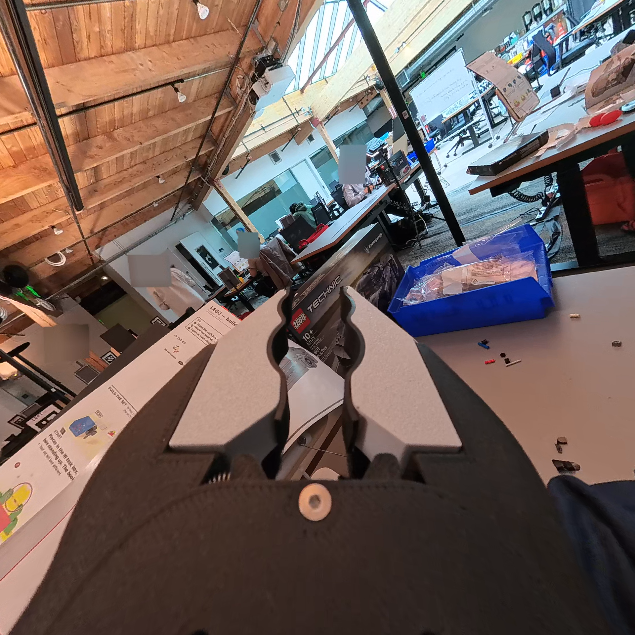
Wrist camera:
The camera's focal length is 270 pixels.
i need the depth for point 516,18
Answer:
429.9 cm.
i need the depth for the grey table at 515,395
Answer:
41.2 cm.
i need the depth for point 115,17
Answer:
253.6 cm.
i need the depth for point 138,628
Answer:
3.6 cm.
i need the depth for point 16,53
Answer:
184.3 cm.
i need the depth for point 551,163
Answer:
119.7 cm.
